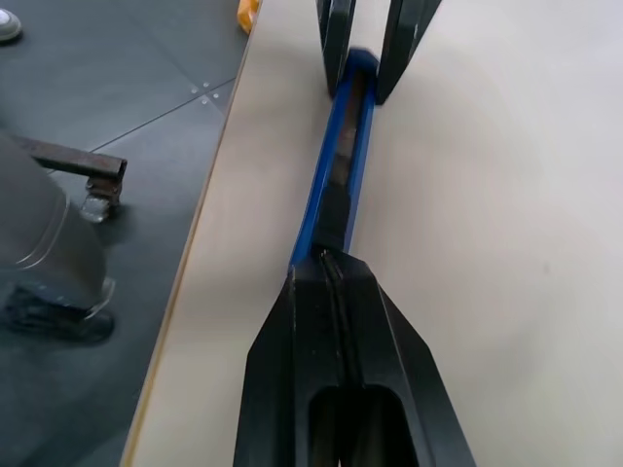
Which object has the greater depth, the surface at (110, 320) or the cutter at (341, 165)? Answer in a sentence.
The surface at (110, 320) is further.
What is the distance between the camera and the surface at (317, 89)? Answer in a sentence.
That's 156 millimeters.
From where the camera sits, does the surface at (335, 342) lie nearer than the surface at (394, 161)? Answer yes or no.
yes
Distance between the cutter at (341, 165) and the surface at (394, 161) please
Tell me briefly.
About 38 millimeters.
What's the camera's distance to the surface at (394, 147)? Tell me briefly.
Looks like 152 millimeters.
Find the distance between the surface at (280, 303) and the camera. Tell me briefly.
74 millimeters from the camera.
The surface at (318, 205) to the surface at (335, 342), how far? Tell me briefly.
Around 52 millimeters, point to point.
